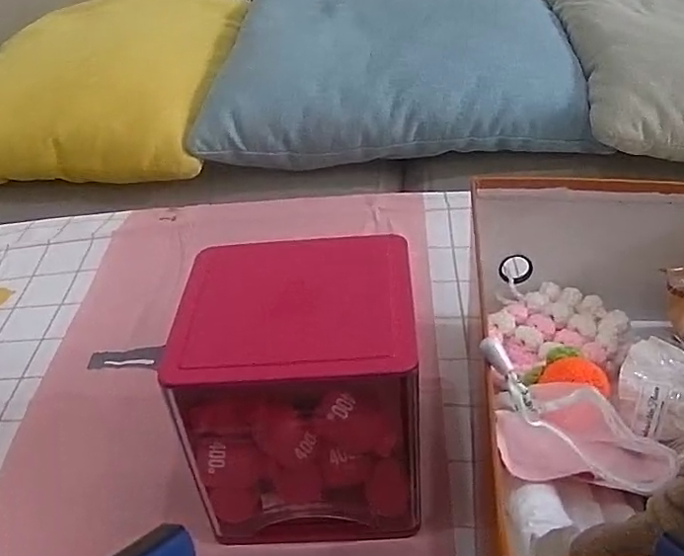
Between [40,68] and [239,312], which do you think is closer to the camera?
[239,312]

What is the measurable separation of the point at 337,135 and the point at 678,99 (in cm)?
34.4

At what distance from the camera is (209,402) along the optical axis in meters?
0.337

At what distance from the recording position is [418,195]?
0.701 metres

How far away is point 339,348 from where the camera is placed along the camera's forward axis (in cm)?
33.0

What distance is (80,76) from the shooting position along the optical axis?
80.3 cm

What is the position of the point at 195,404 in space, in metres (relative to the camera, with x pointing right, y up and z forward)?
(-0.069, -0.057, 0.337)

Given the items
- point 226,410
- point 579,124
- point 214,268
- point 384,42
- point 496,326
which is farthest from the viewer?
point 384,42

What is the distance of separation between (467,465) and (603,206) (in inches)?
7.51

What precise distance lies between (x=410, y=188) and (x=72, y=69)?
1.392 ft

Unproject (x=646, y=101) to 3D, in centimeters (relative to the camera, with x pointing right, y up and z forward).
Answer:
(29.6, 18.2, 68.0)

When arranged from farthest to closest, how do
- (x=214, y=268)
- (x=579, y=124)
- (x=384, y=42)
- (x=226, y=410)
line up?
(x=384, y=42) → (x=579, y=124) → (x=214, y=268) → (x=226, y=410)

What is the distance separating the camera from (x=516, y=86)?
72.4 cm

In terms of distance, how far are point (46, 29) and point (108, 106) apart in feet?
0.984

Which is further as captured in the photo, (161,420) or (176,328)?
(161,420)

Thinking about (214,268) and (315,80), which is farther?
(315,80)

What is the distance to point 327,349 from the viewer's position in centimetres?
33.1

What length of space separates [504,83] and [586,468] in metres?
0.504

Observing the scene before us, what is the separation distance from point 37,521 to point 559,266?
0.377m

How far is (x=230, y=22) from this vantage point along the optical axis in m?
0.951

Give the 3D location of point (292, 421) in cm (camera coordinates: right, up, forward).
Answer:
(-2.4, -6.6, 34.3)

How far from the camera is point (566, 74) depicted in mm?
742

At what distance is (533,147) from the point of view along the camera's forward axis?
0.735 m
